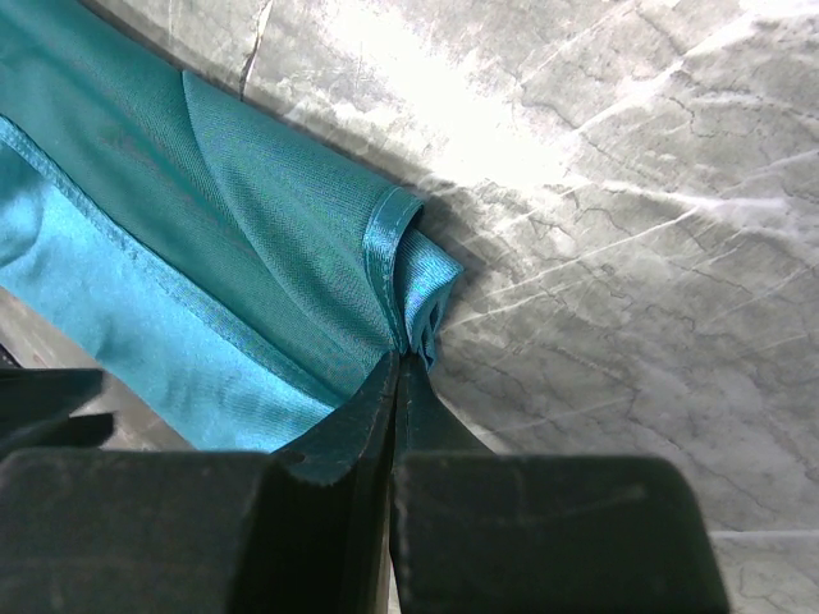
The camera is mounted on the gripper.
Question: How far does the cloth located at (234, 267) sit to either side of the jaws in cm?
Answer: left by 5 centimetres

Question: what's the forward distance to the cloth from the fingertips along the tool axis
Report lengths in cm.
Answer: 3 centimetres

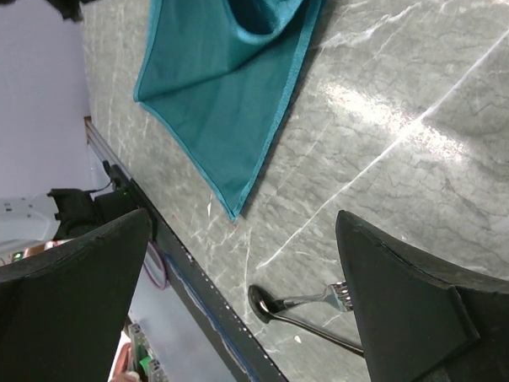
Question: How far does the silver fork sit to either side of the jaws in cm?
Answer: right by 7 centimetres

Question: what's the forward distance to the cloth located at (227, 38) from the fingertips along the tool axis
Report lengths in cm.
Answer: 19 centimetres

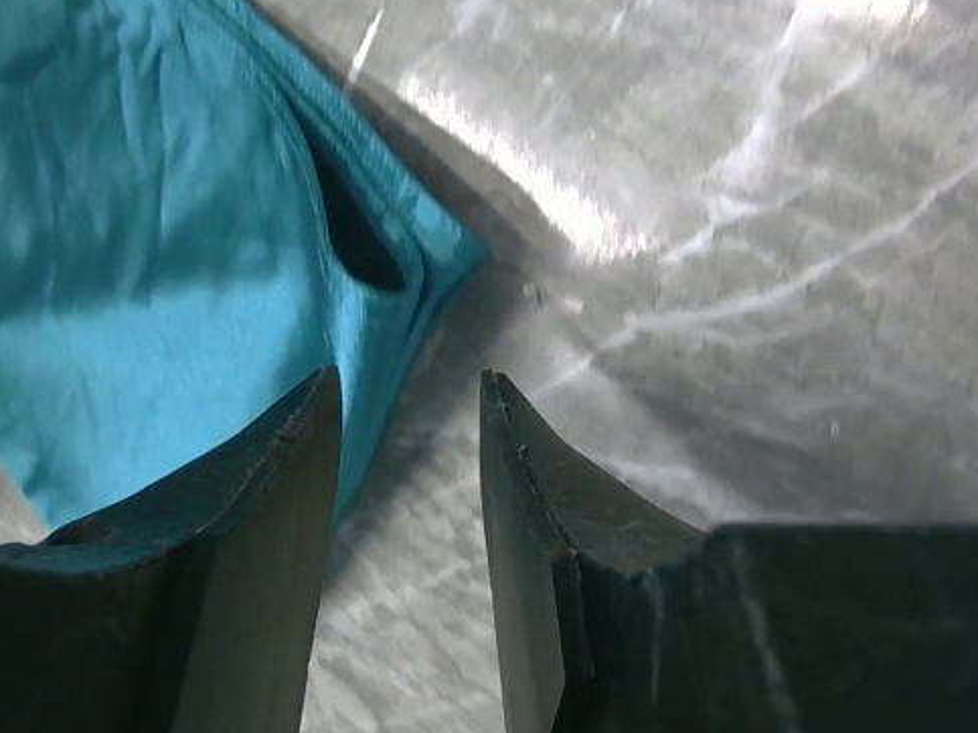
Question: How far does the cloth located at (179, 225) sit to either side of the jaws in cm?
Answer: left by 7 centimetres

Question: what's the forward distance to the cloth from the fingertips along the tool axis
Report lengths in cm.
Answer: 9 centimetres

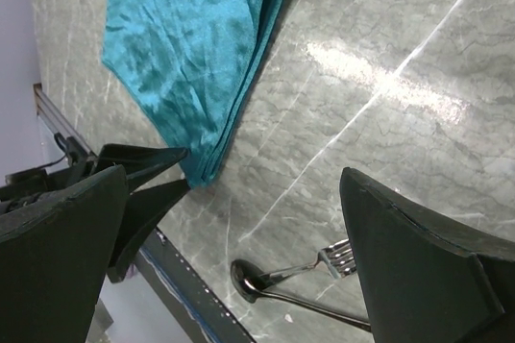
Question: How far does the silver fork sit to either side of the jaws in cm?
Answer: right by 7 centimetres

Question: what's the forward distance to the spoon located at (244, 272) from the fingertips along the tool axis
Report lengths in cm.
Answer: 5 centimetres

